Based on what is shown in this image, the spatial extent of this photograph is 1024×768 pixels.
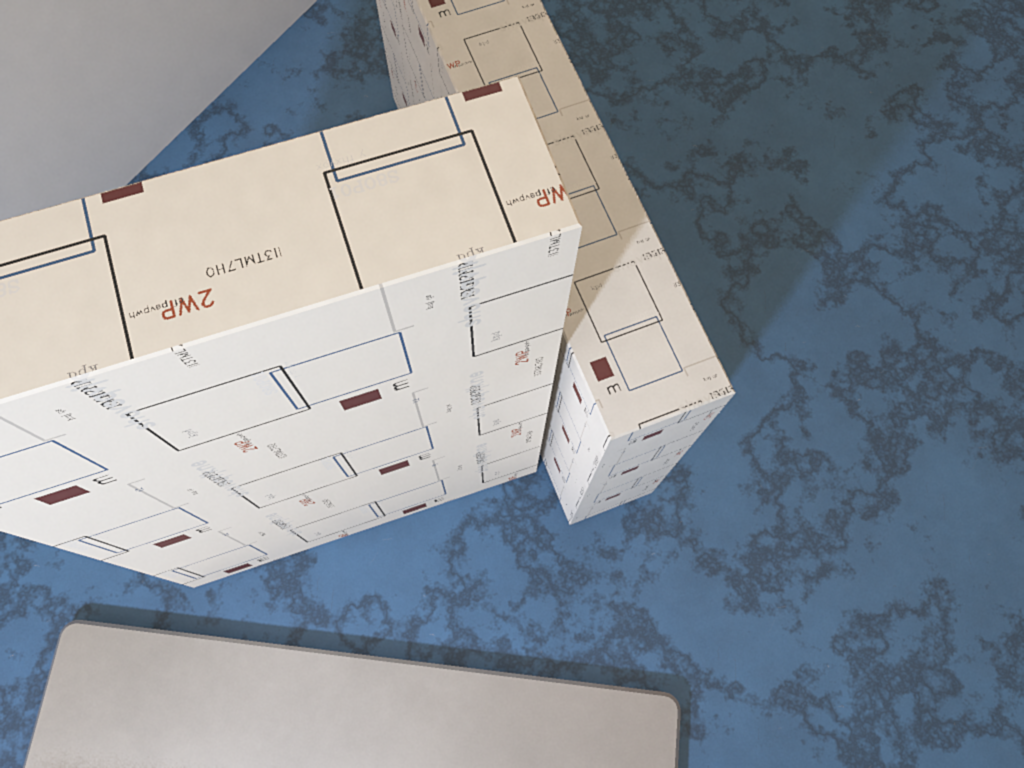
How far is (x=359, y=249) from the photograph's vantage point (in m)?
0.226

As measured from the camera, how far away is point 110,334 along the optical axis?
21.7 centimetres

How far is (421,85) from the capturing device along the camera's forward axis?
1.479ft

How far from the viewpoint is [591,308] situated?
0.335 m

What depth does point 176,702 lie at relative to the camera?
45.1 centimetres

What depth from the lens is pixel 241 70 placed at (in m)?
0.590

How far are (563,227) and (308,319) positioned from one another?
7.1 cm

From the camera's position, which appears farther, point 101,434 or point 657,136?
point 657,136

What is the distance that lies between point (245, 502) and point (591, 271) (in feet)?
0.564

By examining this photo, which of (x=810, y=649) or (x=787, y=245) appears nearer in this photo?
(x=810, y=649)

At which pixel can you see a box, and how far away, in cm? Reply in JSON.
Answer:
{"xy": [285, 339], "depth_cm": 23.2}

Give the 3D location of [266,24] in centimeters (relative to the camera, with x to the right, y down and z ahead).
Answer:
(-16.5, -24.2, 58.3)

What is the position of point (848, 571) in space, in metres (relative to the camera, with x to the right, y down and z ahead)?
(0.190, 0.106, 0.490)

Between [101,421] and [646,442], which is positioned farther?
[646,442]

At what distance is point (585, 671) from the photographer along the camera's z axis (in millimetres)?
471

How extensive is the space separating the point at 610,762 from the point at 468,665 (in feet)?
0.292

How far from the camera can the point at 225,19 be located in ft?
1.798

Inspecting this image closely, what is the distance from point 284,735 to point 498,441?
0.193 metres
